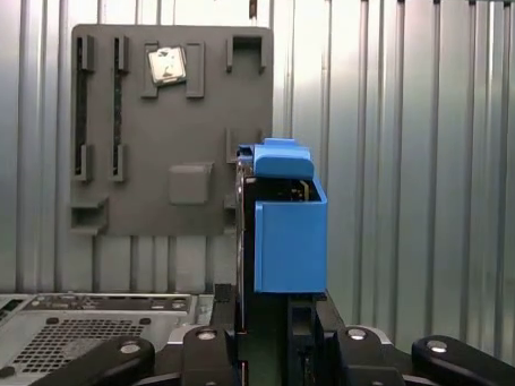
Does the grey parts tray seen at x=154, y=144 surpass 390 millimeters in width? no
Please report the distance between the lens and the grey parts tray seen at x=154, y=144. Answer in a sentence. Measured from the camera, the grey parts tray seen at x=154, y=144 is 465 millimeters away.
